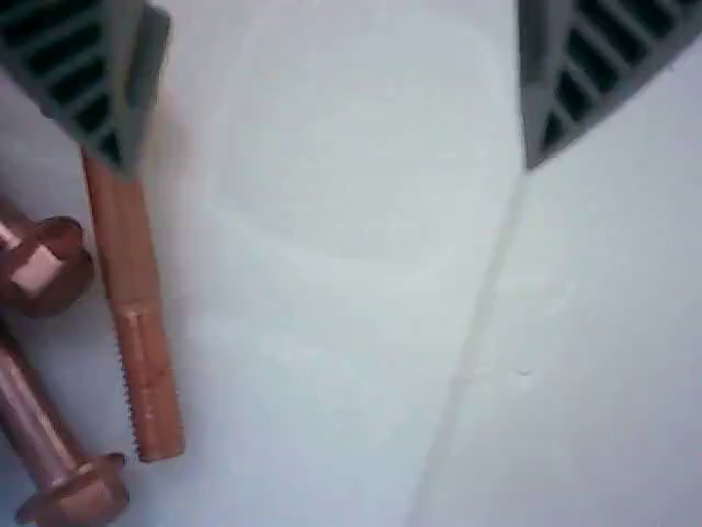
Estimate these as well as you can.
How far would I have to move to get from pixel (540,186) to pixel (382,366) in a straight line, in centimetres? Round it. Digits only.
8
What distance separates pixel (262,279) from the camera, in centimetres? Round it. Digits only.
15
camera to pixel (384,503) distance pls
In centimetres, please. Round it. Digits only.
16
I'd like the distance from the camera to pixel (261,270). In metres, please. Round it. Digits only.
0.15
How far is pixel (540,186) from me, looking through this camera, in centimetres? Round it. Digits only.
17
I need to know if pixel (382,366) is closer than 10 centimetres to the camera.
No
